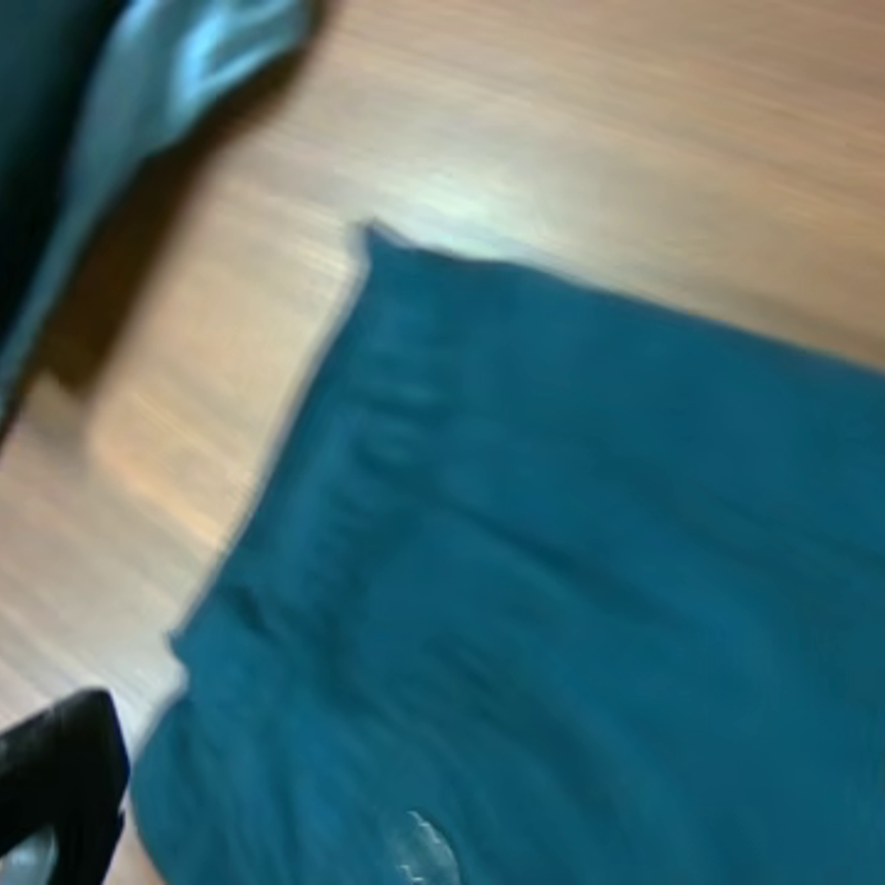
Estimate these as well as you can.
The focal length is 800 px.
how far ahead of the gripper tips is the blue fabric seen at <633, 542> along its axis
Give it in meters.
about 0.129 m
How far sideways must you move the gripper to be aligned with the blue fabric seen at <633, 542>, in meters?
0.031 m right
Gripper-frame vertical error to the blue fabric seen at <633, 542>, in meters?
0.053 m down
